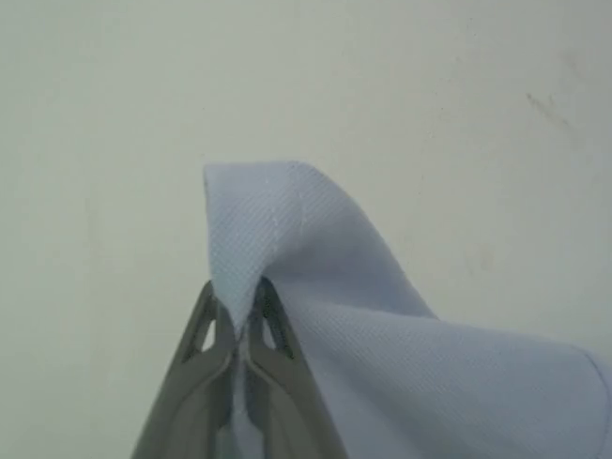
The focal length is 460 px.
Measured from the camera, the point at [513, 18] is 0.282 m away.
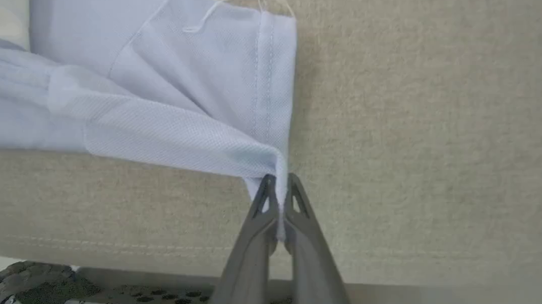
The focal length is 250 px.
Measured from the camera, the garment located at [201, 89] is 0.137 m away.
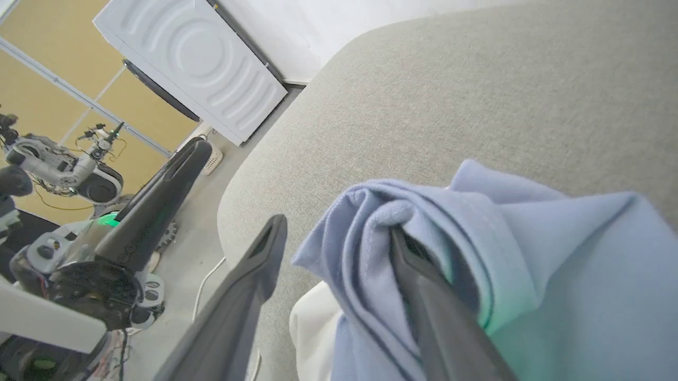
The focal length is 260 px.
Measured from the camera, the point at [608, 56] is 0.186 m away.
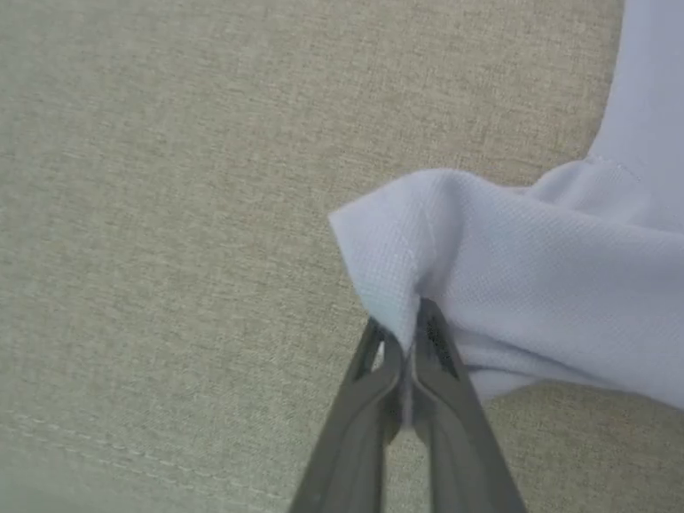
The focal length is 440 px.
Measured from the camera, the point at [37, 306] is 0.161 m away.
